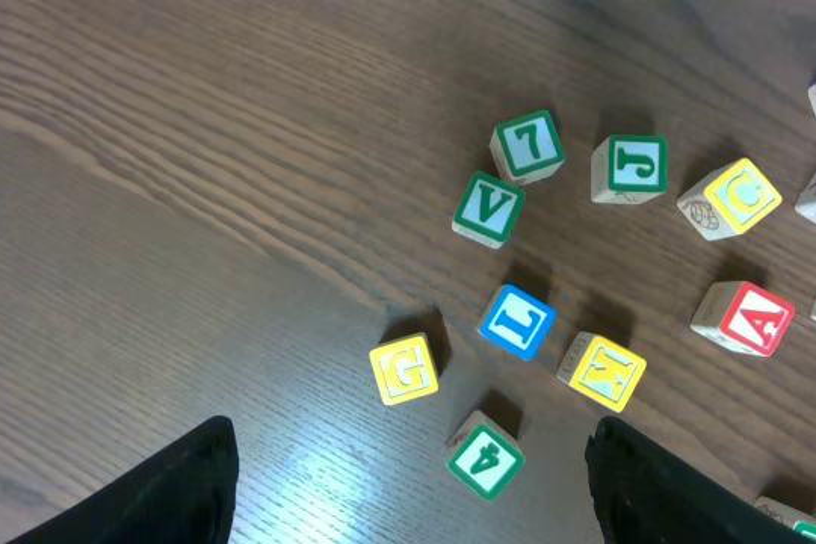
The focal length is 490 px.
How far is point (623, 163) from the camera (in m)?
0.254
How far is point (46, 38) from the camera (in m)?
0.312
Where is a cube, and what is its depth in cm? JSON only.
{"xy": [523, 144], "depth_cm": 25.8}
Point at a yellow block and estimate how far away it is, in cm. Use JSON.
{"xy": [402, 364], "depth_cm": 25.5}
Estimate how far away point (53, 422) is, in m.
0.296
